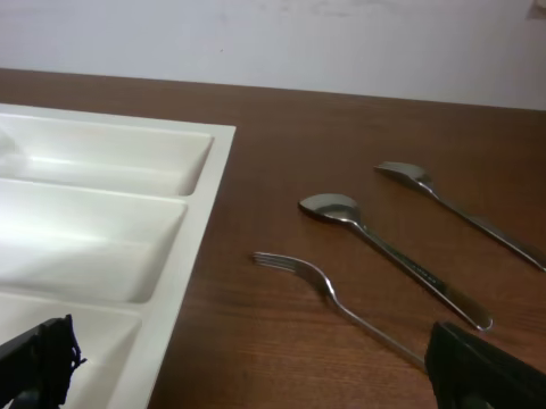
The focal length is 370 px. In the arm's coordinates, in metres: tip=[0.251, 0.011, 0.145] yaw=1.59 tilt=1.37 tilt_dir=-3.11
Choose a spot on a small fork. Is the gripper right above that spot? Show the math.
Small fork: at (292, 265)
Where the gripper would land: below the image
Error right in the image: about 0.032 m
Error up in the image: about 0.164 m
Image right, in the arm's axes = (cos(yaw), sin(yaw)) = (cos(1.59), sin(1.59)) = (-0.019, 1.000)
Image up, in the arm's axes = (-sin(yaw), cos(yaw)) = (-1.000, -0.019)
Move = error right * image right + error up * image up = 0.032 * (-0.019, 1.000) + 0.164 * (-1.000, -0.019) = (-0.165, 0.029) m
Goal = tip + move = (0.251, 0.011) + (-0.165, 0.029) = (0.086, 0.040) m
Distance to move = sqrt((-0.165)^2 + 0.029^2) = 0.168 m
Lined up (within 0.02 m)? 0.168 >= 0.02, so no
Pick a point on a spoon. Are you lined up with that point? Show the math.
Spoon: at (331, 208)
Where the gripper would land: below the image
Error right in the image: about 0.074 m
Error up in the image: about 0.227 m
Image right, in the arm's axes = (cos(yaw), sin(yaw)) = (cos(1.59), sin(1.59)) = (-0.019, 1.000)
Image up, in the arm's axes = (-sin(yaw), cos(yaw)) = (-1.000, -0.019)
Move = error right * image right + error up * image up = 0.074 * (-0.019, 1.000) + 0.227 * (-1.000, -0.019) = (-0.228, 0.070) m
Goal = tip + move = (0.251, 0.011) + (-0.228, 0.070) = (0.023, 0.081) m
Distance to move = sqrt((-0.228)^2 + 0.070^2) = 0.239 m
Lined up (within 0.02 m)? 0.239 >= 0.02, so no
